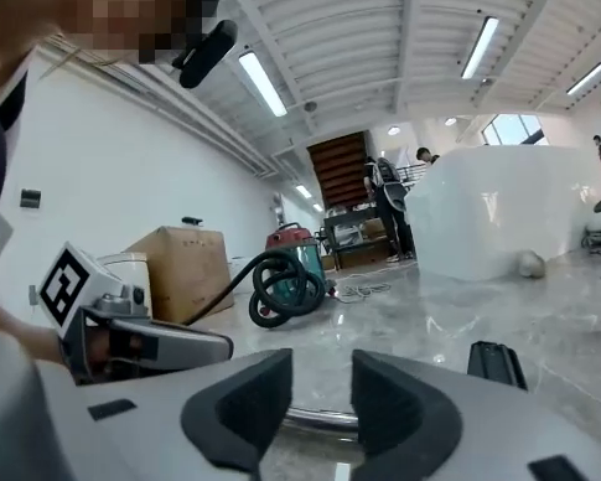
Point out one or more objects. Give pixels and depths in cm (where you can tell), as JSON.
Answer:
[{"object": "cardboard box", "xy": [175, 267], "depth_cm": 110.2}, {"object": "canister vacuum", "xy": [295, 262], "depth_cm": 75.8}, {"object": "large white block", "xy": [504, 217]}]

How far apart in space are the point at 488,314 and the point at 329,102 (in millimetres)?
3729

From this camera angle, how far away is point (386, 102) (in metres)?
2.974

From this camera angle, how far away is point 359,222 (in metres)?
3.096

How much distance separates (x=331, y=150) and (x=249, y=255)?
2.927m

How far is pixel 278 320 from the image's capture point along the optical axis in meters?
0.644

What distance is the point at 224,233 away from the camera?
296.6 centimetres

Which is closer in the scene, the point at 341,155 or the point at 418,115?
the point at 418,115

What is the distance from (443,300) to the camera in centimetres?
50.7

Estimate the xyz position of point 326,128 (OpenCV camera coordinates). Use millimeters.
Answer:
(471, -2230, 3447)

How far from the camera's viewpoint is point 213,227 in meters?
2.752

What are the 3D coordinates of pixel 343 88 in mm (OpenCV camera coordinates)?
(643, -2518, 2623)

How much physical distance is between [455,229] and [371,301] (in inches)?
20.05

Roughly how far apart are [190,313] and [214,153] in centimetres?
294.0

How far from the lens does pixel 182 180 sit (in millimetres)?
2342

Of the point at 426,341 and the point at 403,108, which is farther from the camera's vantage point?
the point at 403,108

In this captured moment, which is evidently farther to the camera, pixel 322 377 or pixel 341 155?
pixel 341 155

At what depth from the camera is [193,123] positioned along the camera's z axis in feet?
8.144
